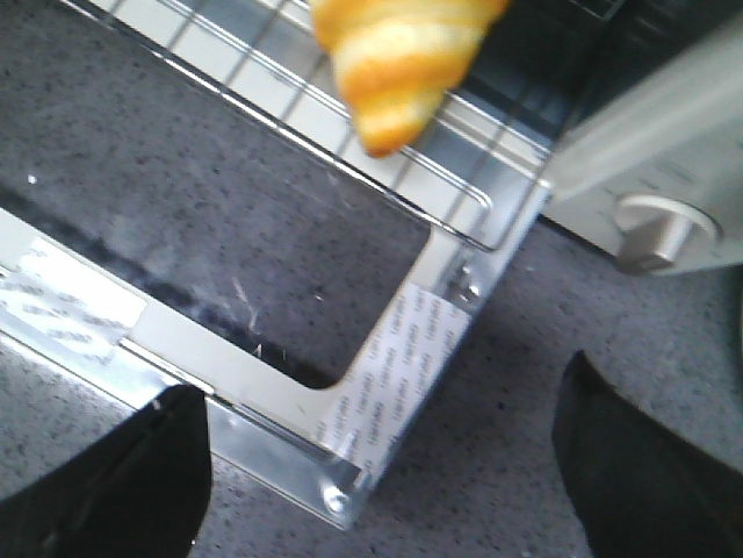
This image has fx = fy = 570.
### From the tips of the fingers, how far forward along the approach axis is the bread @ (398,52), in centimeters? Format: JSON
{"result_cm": 8.6}

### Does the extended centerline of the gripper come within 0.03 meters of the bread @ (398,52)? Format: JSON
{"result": false}

